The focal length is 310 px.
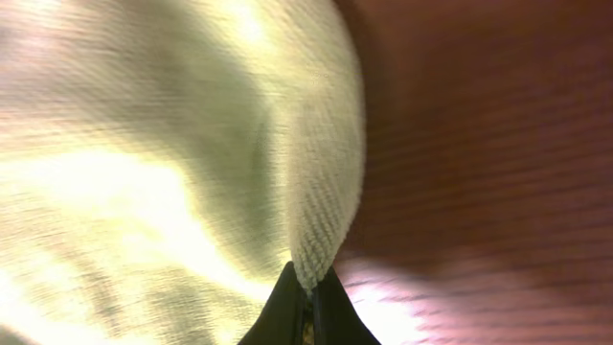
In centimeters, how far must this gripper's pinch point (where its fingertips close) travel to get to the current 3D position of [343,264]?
2.0

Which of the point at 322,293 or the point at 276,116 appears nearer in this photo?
the point at 322,293

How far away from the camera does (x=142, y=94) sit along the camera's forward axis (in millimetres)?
119

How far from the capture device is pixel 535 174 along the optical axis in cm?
8.7

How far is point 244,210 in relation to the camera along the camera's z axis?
0.378ft

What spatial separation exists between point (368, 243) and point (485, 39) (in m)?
0.071

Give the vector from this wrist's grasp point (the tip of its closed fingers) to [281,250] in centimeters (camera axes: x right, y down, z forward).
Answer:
(-0.8, -0.6, 1.8)

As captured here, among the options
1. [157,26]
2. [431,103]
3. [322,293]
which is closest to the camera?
[322,293]

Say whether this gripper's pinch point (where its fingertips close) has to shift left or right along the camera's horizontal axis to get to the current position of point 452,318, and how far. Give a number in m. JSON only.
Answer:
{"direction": "right", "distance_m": 0.048}

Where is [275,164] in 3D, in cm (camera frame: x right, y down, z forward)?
(-1.0, -0.2, 11.0)

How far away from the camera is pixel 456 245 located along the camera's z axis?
0.315 ft

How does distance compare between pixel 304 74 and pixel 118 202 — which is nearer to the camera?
pixel 304 74

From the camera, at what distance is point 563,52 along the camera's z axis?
0.081m

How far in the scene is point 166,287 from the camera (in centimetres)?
13.1

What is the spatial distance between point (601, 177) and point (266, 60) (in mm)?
102

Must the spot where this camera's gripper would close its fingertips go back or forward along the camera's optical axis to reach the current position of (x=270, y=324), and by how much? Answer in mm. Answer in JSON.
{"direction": "back", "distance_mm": 36}

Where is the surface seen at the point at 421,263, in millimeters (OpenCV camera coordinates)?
(38, 30, 100)

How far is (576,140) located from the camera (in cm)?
8.3

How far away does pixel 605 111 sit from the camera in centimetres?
8.0

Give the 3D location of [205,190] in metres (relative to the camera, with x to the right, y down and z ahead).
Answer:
(-0.037, 0.007, 0.118)

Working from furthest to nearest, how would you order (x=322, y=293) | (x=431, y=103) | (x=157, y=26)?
(x=157, y=26)
(x=431, y=103)
(x=322, y=293)

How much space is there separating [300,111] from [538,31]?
7.0 cm

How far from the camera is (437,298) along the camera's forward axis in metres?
0.100

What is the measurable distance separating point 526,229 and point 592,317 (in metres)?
0.029

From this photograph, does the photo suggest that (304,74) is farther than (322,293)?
Yes

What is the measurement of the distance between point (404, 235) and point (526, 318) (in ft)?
0.137

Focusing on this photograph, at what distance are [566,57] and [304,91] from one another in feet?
0.239
